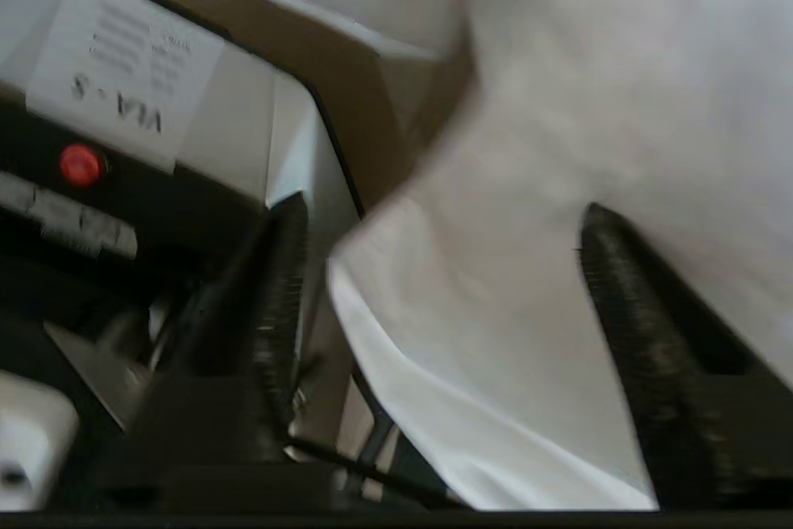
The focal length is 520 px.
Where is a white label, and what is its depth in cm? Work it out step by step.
Location: (128, 58)
Opposite edges: (48, 36), (198, 102)
Size in the image = √((198 − 48)² + (102 − 36)²) = 164 px
True size ≈ 10.7 cm
Distance from the camera = focal length × true size ÷ size in the image = 520 × 10.7 ÷ 164 = 33.9 cm
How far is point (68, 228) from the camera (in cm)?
38.6
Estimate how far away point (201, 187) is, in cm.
37.9
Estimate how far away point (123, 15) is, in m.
0.353
